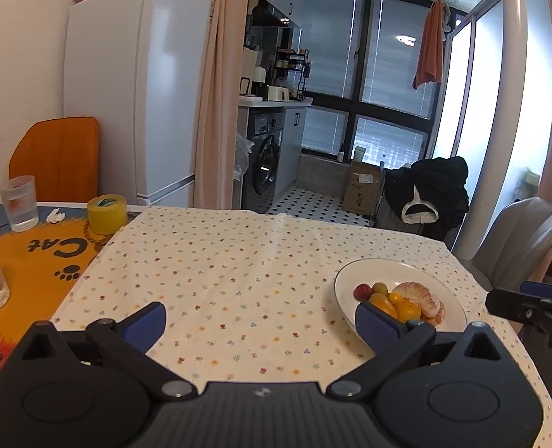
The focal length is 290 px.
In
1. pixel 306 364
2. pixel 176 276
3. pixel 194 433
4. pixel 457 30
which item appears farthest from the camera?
pixel 457 30

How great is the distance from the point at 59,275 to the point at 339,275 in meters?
0.419

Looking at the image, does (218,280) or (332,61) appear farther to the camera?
(332,61)

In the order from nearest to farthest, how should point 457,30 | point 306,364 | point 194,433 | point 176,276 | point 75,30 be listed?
point 194,433 < point 306,364 < point 176,276 < point 75,30 < point 457,30

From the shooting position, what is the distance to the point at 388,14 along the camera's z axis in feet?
6.885

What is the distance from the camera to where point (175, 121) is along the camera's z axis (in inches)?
40.14

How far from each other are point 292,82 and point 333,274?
262.1cm

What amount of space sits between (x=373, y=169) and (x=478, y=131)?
1214 mm

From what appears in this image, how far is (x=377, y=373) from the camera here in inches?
2.49

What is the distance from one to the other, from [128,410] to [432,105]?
9.743ft

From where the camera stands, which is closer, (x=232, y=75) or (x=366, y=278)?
(x=366, y=278)

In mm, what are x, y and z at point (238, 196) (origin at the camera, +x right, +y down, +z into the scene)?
(-229, -166, 1750)

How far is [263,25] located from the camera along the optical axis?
2.030 metres

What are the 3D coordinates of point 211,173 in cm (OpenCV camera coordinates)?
(-29.6, -23.3, 129.3)

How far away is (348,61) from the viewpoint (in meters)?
2.467

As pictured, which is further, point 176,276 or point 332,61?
point 332,61

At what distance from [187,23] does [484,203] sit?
1.507 metres

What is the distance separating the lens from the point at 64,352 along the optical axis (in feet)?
0.194

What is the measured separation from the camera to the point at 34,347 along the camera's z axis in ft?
0.198

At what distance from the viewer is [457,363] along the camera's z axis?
0.060 m

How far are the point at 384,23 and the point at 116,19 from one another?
2.480 m

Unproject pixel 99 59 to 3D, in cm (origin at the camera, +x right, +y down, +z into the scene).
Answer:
(-64.7, -62.9, 80.2)

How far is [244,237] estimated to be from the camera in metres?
0.520
